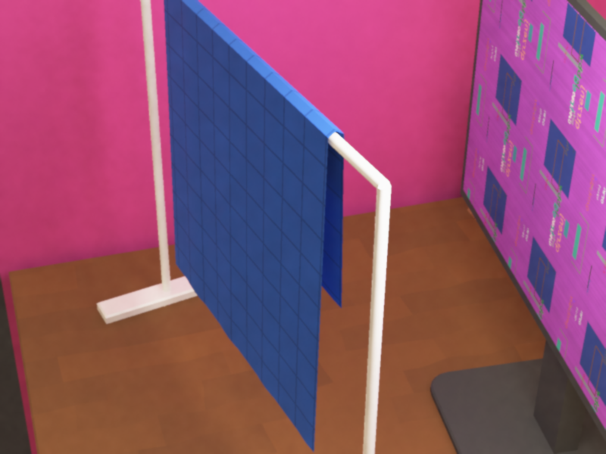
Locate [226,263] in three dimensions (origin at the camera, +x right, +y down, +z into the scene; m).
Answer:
(-0.073, 0.035, 1.121)

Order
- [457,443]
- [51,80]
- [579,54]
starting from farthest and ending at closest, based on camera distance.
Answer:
[51,80] → [457,443] → [579,54]

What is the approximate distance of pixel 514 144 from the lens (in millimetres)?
1144

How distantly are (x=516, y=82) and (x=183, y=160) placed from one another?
0.329m

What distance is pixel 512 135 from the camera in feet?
3.763

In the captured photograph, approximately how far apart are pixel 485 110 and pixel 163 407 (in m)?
0.452

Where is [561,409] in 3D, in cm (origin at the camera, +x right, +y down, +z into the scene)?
(24.7, 17.5, 113.0)

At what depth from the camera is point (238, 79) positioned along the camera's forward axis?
0.983 meters

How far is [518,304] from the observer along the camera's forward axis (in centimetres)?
137.1

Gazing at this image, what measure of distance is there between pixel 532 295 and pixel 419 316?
0.748ft

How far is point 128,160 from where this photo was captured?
1.398m

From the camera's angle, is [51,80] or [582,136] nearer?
[582,136]

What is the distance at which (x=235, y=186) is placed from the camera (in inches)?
41.35

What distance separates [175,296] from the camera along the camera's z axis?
136.1 cm

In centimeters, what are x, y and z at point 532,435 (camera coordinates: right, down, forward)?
(22.9, 20.9, 118.4)

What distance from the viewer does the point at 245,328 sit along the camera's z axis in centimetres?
112.0

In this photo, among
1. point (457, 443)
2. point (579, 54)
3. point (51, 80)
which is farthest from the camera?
point (51, 80)

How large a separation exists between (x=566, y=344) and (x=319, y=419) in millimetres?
278

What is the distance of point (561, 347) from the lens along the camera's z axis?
108.6cm

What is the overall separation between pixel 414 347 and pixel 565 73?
0.412 m

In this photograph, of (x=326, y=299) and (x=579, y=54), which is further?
(x=326, y=299)

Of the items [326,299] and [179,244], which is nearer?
[179,244]
